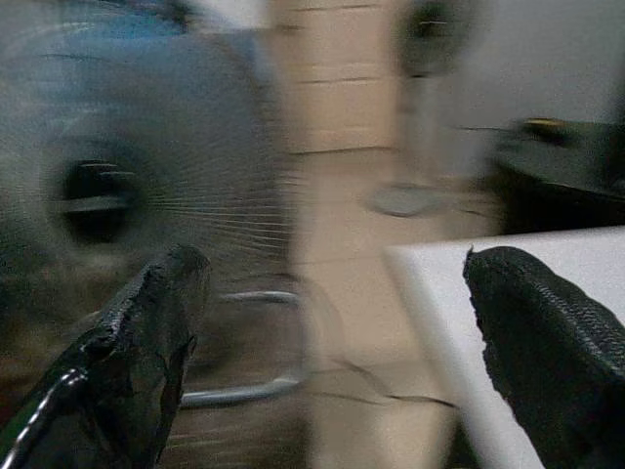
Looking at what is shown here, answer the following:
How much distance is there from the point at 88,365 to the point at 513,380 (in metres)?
0.077

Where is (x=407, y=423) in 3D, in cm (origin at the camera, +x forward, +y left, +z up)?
(82.3, -19.0, -40.2)

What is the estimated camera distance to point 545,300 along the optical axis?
0.071 metres

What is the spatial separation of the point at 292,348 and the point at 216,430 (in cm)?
14.8

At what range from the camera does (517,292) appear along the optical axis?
77mm

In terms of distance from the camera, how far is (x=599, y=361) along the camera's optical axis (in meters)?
0.059

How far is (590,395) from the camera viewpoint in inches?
2.34

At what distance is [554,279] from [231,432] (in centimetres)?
51.0

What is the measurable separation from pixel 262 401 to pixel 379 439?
0.407 meters

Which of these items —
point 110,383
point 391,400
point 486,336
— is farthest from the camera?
point 391,400

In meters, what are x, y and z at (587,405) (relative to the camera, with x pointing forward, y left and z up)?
(0.060, -0.041, -0.027)

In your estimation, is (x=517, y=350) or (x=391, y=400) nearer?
(x=517, y=350)

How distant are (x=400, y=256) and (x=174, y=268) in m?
0.277

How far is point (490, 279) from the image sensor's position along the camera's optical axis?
0.283ft

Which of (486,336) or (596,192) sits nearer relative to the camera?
(486,336)

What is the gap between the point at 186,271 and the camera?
0.284 feet

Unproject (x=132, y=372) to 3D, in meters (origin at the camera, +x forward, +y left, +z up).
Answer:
(0.064, 0.030, -0.023)

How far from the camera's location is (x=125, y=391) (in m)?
0.062

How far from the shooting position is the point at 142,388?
0.066 meters

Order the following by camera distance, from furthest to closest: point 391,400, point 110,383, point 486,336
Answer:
point 391,400
point 486,336
point 110,383

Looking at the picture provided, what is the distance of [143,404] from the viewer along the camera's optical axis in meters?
0.067

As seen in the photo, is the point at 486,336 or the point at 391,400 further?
the point at 391,400
